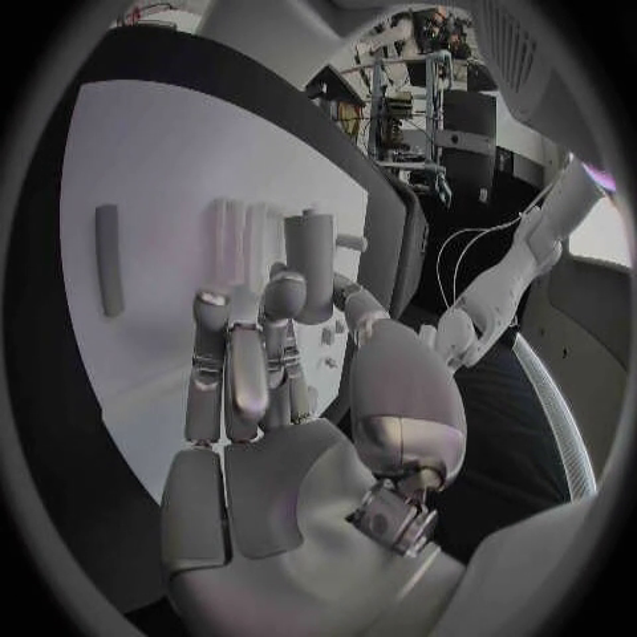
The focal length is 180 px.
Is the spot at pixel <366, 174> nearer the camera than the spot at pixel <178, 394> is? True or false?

false

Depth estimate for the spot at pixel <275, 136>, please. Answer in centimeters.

12.9

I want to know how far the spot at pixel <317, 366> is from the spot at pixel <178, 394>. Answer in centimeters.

22.2

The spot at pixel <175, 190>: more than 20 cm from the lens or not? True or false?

false

